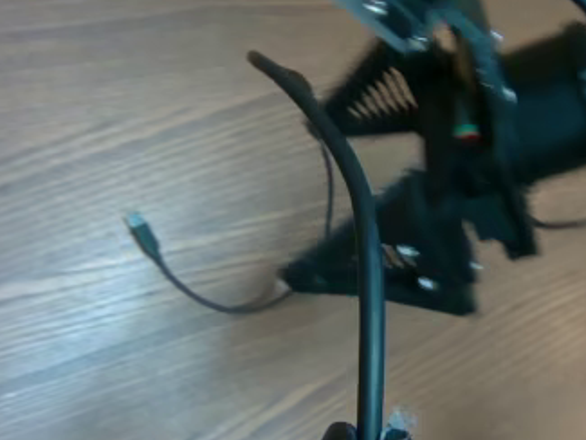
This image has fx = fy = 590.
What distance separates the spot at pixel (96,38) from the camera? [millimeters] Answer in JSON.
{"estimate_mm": 572}
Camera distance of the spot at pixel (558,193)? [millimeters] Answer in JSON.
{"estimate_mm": 687}
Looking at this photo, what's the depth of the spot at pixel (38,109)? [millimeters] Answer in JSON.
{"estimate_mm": 540}
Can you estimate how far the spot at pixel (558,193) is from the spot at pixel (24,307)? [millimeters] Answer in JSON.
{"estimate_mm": 580}
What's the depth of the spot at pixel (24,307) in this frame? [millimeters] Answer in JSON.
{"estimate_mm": 493}
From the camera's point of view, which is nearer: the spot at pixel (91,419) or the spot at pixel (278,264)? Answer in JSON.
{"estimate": "spot at pixel (91,419)"}
